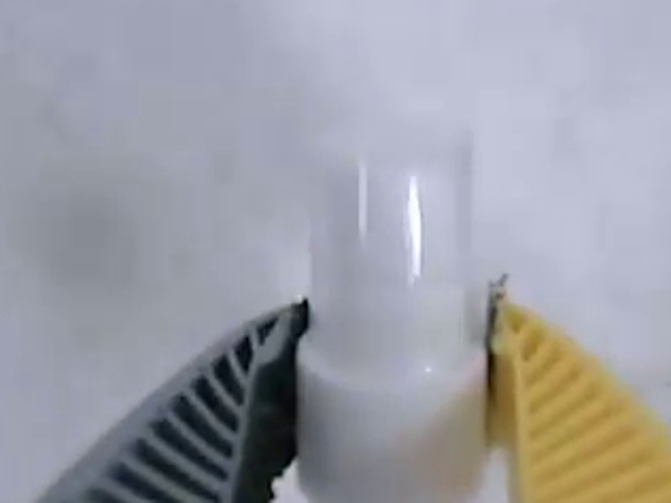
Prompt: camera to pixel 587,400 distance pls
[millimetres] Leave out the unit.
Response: 110

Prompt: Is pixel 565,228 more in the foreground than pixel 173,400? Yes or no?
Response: No.

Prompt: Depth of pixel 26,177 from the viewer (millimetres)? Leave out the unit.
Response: 149

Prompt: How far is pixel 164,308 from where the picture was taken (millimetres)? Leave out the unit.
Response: 151

